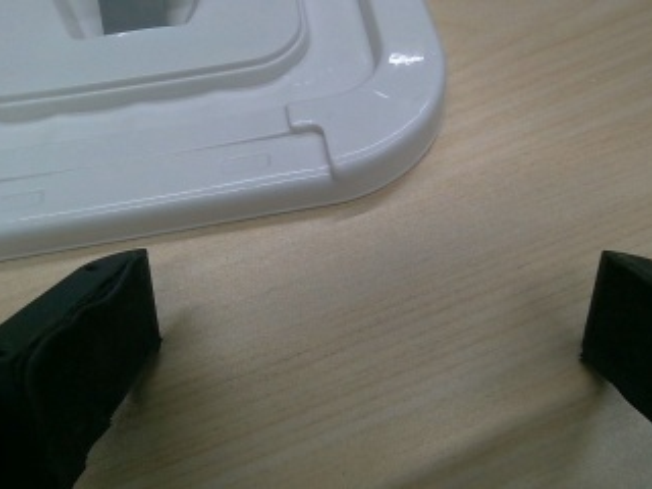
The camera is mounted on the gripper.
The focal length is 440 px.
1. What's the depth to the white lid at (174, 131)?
11.5 centimetres
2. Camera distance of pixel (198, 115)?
12.0 centimetres
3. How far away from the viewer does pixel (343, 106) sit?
11.2 centimetres
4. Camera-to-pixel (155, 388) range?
9.6 centimetres
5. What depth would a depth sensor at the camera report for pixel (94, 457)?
9.0 centimetres
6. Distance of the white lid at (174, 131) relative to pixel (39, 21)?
5.9 centimetres
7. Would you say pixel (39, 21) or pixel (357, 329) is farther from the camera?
pixel (39, 21)
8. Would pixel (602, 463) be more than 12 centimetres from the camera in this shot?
no
